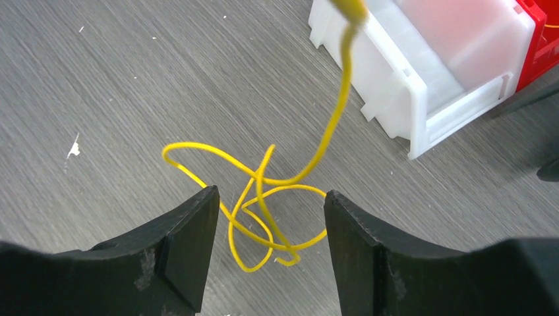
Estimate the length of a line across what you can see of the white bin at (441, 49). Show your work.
Real span: about 14.0 cm
Edge pixels: (352, 79), (518, 79)
Span in the image = 518 - 352 = 166 px
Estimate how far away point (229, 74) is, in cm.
27.5
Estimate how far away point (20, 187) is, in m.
0.236
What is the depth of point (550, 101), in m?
0.295
